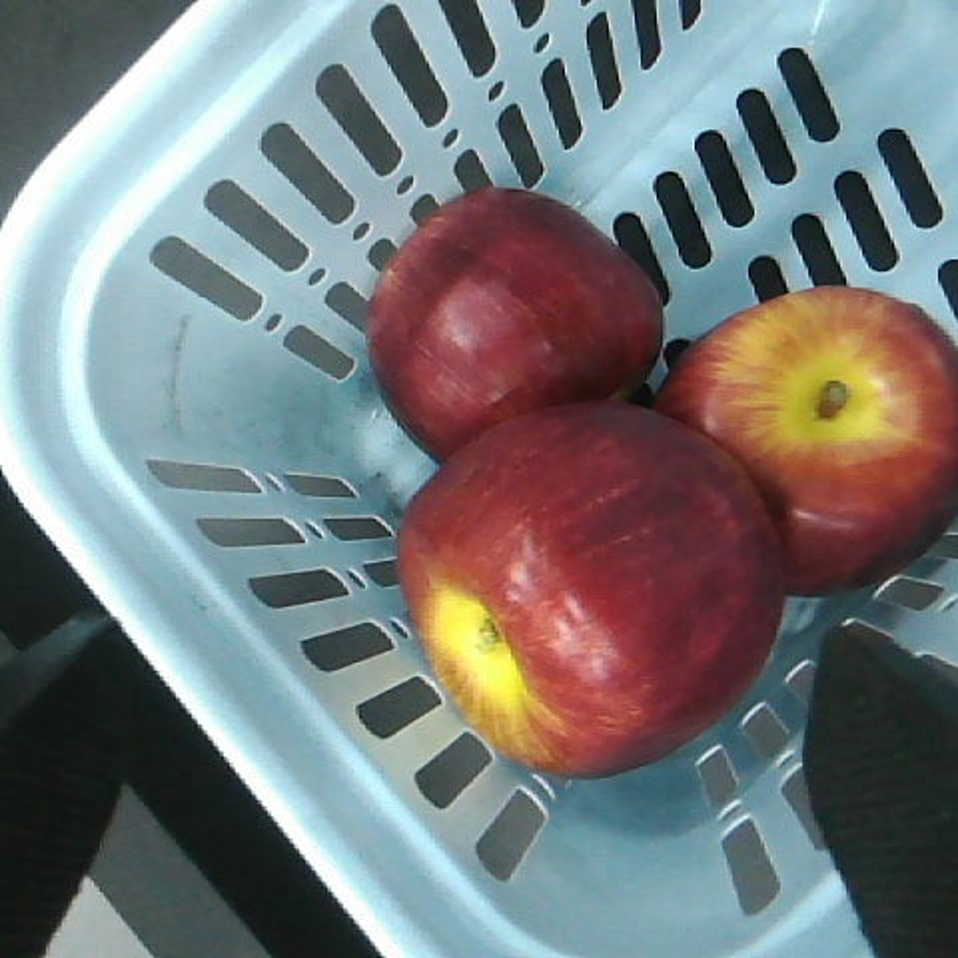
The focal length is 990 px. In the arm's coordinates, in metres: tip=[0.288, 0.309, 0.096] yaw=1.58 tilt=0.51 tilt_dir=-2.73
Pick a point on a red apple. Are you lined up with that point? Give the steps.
Red apple: at (507, 310)
Going straight down, the gripper lands at: (564, 637)
Gap right in the image ~ -0.019 m
Gap up in the image ~ 0.078 m
Image right, in the arm's axes = (cos(yaw), sin(yaw)) = (cos(1.58), sin(1.58)) = (-0.009, 1.000)
Image up, in the arm's axes = (-sin(yaw), cos(yaw)) = (-1.000, -0.009)
Move = gap right * image right + gap up * image up = -0.019 * (-0.009, 1.000) + 0.078 * (-1.000, -0.009) = (-0.078, -0.020) m
Goal = tip + move = (0.288, 0.309) + (-0.078, -0.020) = (0.210, 0.289) m
Distance to move = sqrt((-0.078)**2 + (-0.020)**2) = 0.081 m
Lined up (within 0.02 m)? 0.081 >= 0.02, so no
